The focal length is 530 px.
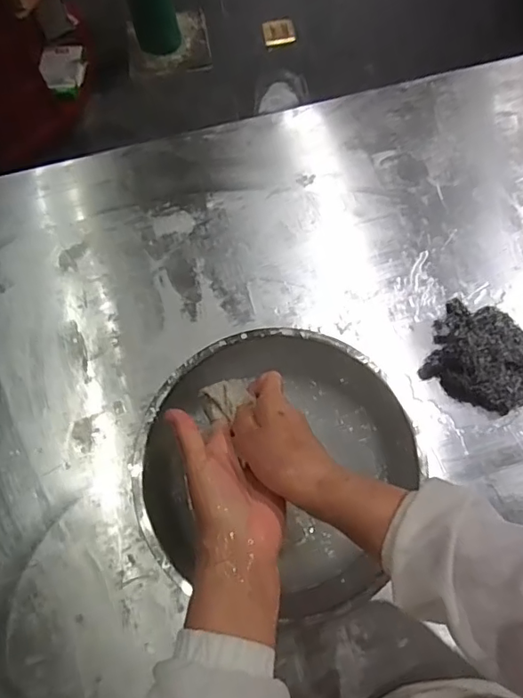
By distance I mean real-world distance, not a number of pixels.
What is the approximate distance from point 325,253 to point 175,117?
1504mm

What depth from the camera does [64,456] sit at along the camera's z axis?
650 mm

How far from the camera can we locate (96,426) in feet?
2.20

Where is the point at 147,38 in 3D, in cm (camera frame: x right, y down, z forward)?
(-43.3, -117.3, 200.3)

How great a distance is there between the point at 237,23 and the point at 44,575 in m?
2.25

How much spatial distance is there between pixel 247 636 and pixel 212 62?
214.5 cm

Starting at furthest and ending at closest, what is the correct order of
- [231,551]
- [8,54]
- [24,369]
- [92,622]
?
[8,54]
[24,369]
[92,622]
[231,551]

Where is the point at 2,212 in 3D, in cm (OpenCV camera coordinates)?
(-38.9, -20.5, 79.3)

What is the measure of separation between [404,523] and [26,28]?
5.947 ft

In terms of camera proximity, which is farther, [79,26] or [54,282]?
[79,26]

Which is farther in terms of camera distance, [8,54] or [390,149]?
[8,54]

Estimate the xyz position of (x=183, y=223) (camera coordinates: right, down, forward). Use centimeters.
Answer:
(-11.3, -18.2, 77.0)

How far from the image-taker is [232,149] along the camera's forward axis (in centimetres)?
81.8

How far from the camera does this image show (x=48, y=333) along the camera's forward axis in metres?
0.71

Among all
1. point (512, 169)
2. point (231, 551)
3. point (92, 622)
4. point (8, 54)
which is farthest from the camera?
point (8, 54)

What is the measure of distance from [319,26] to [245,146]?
1.48 metres

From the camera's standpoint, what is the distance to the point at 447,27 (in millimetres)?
1954

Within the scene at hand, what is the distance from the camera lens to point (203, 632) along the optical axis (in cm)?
34.6

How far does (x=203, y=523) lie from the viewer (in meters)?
0.39

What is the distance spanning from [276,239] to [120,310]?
241 millimetres

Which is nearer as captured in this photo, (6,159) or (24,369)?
(24,369)

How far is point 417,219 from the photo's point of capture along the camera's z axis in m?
0.76

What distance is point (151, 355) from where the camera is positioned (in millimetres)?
701
